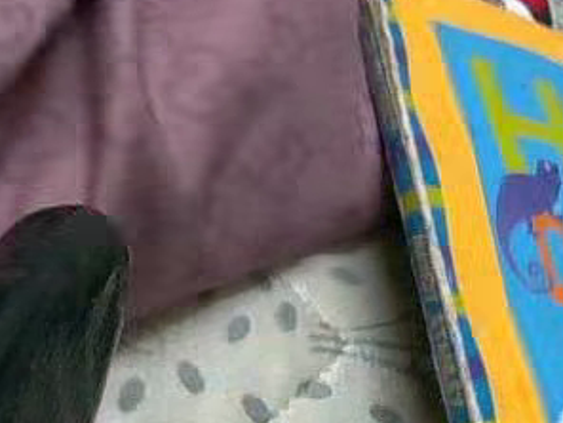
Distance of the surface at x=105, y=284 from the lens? 9.2 centimeters.
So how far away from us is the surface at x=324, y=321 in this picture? 18.3 centimeters.
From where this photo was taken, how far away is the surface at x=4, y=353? 6.7 centimeters.
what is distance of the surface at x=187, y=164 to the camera 14.1 centimeters.
